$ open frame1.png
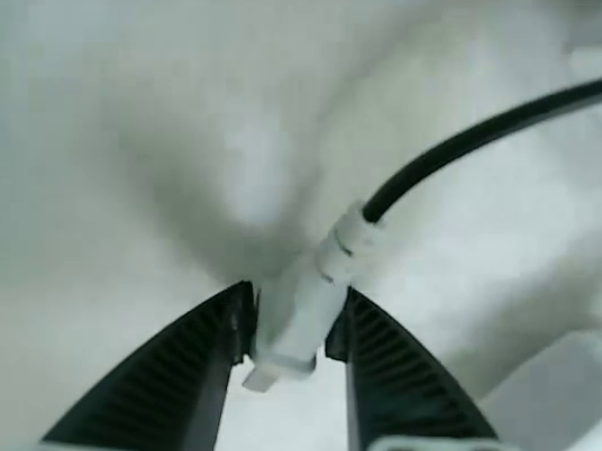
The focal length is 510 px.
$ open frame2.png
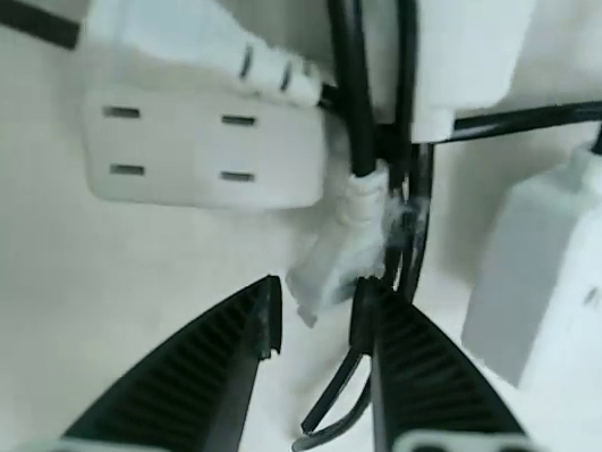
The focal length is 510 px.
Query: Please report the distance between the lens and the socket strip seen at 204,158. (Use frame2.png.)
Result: 0.102 m.
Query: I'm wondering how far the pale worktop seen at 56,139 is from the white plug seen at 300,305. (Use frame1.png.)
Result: 0.062 m.
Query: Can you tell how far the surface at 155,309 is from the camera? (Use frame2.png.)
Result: 0.151 m.
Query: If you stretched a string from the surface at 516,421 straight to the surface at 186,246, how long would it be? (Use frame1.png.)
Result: 0.084 m.
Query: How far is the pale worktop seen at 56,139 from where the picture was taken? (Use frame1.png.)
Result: 0.104 m.
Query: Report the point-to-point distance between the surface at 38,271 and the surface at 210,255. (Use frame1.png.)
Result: 0.043 m.
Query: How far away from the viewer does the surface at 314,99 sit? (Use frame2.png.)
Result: 0.096 m.
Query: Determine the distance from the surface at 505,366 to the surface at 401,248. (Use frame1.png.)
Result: 0.046 m.
